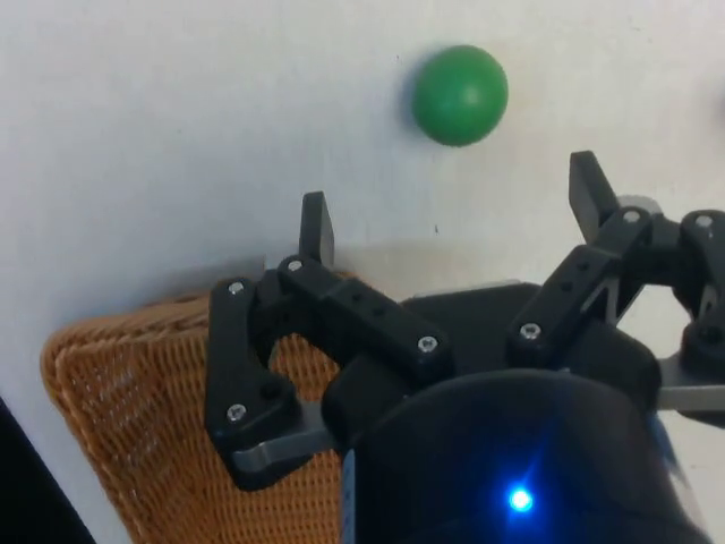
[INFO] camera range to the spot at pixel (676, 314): 41.8 cm.
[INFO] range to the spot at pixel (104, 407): 38.9 cm.
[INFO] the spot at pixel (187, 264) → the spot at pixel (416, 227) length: 13.0 cm.
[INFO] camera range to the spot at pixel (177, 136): 34.6 cm.
